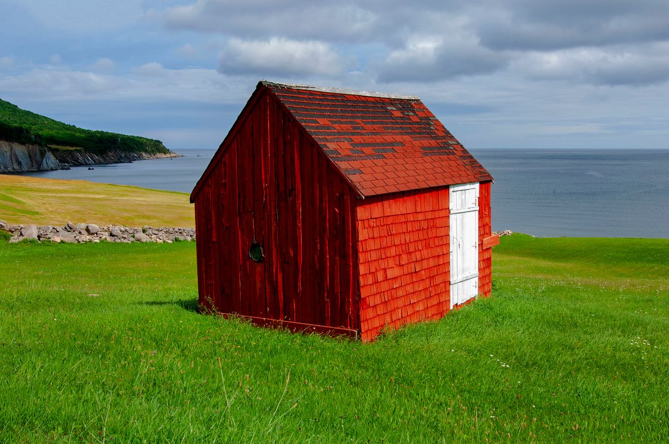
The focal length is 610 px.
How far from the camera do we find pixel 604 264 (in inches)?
1118

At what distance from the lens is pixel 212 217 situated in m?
12.5

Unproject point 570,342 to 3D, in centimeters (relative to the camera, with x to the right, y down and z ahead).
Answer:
(438, 224, 1124)

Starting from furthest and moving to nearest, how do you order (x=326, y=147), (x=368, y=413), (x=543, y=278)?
(x=543, y=278) > (x=326, y=147) > (x=368, y=413)

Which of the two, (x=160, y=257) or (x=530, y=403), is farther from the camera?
(x=160, y=257)

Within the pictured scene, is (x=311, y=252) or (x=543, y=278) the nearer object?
(x=311, y=252)

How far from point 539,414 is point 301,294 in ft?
16.4

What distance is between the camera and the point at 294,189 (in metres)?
11.2

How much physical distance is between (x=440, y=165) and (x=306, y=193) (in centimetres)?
411

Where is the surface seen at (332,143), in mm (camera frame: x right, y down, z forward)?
(-36, -1465, 11289)

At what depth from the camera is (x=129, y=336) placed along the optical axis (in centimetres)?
903

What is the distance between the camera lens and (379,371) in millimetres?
8609

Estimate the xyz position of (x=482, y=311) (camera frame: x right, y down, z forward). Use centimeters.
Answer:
(332, 202, 1362)

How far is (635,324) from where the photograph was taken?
1361cm

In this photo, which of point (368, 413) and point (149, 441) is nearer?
point (149, 441)

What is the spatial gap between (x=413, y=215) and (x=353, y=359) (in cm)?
390

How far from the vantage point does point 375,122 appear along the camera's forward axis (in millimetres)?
13656

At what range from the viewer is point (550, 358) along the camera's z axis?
10.1 meters

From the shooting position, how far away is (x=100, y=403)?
18.2ft

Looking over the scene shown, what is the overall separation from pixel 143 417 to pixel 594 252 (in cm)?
3012

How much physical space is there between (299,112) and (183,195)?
55257mm

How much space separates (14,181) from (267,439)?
67104 millimetres

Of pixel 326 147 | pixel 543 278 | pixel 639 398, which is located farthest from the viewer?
pixel 543 278
